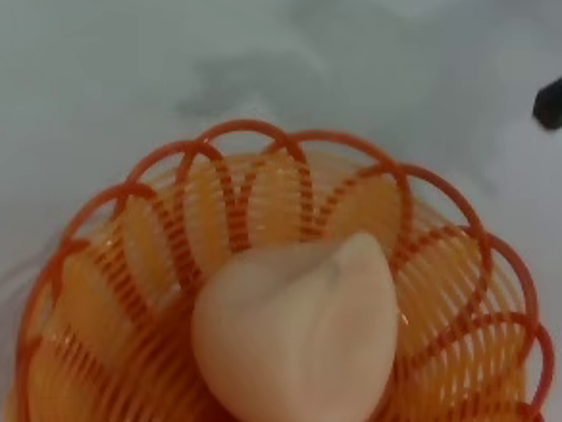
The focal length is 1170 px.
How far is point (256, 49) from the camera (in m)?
0.509
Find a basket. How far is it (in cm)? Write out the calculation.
Location: (126, 376)
Endpoints: (24, 315), (539, 315)
Size in the image = 539 - 24 = 515 px
Physical size ≈ 17.7 cm
Depth = focal length * physical size / size in the image = 1170 * 17.7 / 515 = 40.2 cm
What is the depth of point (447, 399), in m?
0.393
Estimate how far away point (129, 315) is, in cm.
39.7
